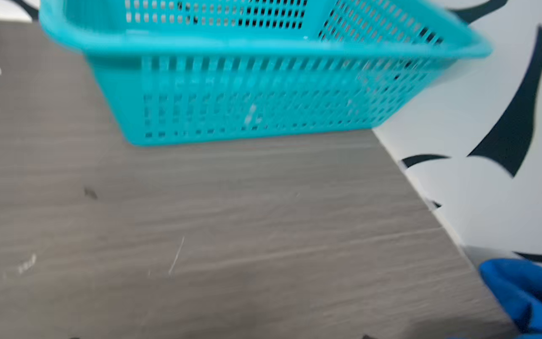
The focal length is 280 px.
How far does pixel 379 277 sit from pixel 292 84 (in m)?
0.15

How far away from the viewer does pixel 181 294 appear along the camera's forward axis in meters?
0.17

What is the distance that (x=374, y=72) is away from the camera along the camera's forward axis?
0.26 m

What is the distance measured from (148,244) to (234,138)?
12.6 cm

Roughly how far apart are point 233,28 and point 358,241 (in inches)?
13.06

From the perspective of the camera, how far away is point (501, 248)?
0.30 metres

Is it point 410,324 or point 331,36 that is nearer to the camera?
point 410,324

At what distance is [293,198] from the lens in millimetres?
245

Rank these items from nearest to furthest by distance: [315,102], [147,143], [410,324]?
[410,324], [147,143], [315,102]

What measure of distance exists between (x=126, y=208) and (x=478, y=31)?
369 mm

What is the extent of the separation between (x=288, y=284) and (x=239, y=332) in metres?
0.05

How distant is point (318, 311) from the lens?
18.7 cm

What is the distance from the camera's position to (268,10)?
43.2 centimetres

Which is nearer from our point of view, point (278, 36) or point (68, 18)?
point (68, 18)

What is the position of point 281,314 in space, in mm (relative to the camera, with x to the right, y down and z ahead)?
(6, 87, 178)

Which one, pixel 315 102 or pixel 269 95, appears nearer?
pixel 269 95

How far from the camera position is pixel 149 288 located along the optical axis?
0.16 metres

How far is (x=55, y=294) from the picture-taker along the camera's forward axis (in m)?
0.15

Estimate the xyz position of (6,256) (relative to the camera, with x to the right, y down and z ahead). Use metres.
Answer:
(-0.165, 0.050, 0.150)

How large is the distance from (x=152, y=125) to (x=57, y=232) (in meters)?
0.10

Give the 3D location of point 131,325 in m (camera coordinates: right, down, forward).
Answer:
(-0.081, 0.084, 0.148)

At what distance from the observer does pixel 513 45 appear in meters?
0.30

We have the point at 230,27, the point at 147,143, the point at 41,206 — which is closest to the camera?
the point at 41,206
